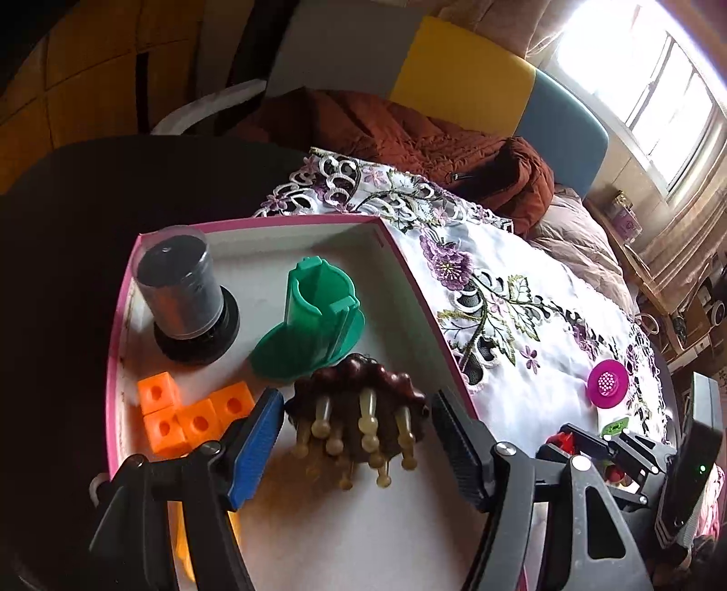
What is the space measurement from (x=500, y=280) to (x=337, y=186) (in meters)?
0.20

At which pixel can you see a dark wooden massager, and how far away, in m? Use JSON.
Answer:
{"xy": [361, 400], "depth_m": 0.096}

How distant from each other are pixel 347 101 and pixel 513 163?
396mm

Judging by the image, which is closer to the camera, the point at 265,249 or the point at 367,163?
the point at 265,249

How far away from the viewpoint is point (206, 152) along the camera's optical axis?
27.3 centimetres

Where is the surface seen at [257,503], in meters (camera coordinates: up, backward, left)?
(-0.094, -0.112, 0.050)

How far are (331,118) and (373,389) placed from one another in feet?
1.89

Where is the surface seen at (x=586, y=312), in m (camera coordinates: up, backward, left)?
(0.009, -0.313, -0.342)

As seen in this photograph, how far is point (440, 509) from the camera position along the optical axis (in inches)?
5.12

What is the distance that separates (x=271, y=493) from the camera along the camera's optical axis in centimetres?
11.7

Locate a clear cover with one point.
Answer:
[182,287]

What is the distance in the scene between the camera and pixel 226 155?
0.28 meters

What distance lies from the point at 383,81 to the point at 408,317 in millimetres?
758

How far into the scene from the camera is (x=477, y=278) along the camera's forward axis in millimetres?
254

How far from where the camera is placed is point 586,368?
24.7cm

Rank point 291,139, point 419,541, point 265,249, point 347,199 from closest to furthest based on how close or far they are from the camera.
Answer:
1. point 419,541
2. point 265,249
3. point 347,199
4. point 291,139

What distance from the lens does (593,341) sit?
11.13 inches

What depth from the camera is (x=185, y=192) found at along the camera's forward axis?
0.22 metres

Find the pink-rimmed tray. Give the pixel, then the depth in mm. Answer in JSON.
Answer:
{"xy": [394, 303], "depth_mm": 198}

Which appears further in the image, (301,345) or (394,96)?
(394,96)

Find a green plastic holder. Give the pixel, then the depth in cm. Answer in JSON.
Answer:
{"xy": [314, 318], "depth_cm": 12.0}
